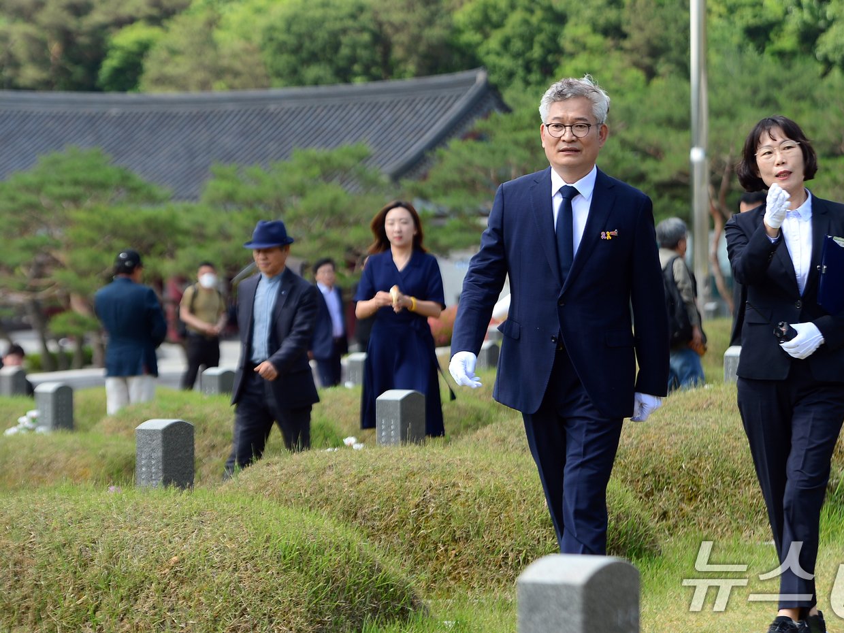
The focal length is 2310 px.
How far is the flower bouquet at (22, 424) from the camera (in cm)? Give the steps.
Edge pixels: (3, 433), (40, 428)
Physical size ≈ 33.1 cm
Size in pixels = √((40 − 3)² + (433 − 428)²) = 37 px
Distance = focal length × physical size ÷ size in pixels = 2310 × 33.1 ÷ 37 = 2066.5 cm
